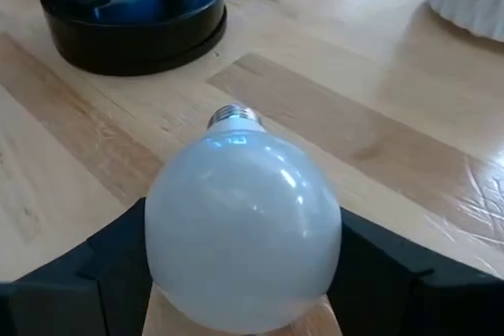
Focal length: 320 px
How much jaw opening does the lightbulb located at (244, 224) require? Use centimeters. 5.0
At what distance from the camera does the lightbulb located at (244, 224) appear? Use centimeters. 7.3
